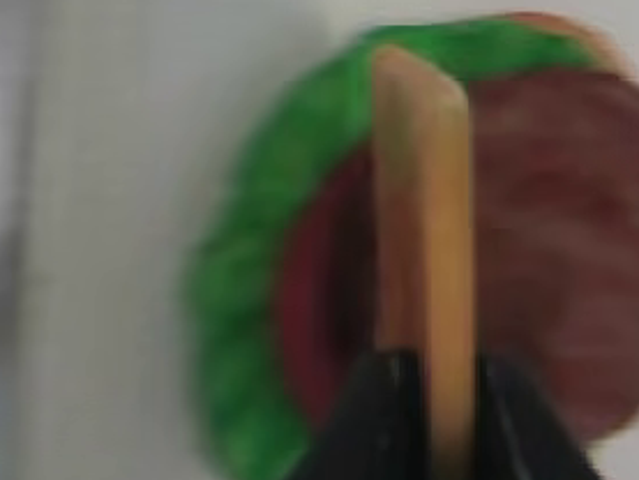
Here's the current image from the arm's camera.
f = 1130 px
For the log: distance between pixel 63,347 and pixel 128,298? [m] Roughly 0.016 m
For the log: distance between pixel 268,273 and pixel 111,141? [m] Roughly 0.048 m
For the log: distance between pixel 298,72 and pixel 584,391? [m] Roughly 0.096 m
